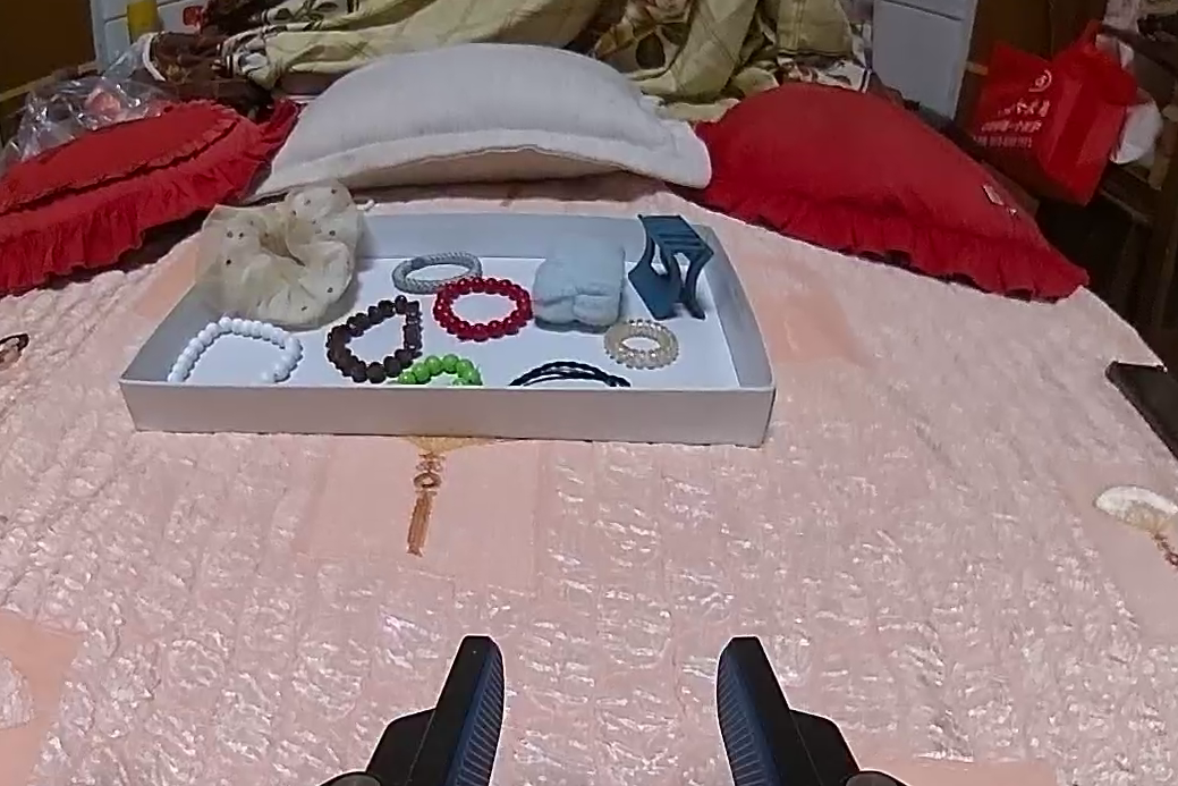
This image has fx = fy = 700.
<question>Would rotating the camera to the left push the red bag at (1052, 112) further from the centre of view?</question>
<answer>Yes.</answer>
<question>Between the pale blue scrunchie at (585, 285) and the cream scrunchie at (285, 254), which would max() with key set to pixel x return, the cream scrunchie at (285, 254) or the pale blue scrunchie at (585, 285)?</question>
<answer>The pale blue scrunchie.</answer>
<question>If the image centre were the origin and the x-axis pointed right, would the cream scrunchie at (285, 254)'s x value be negative or positive?</question>
<answer>Negative.</answer>
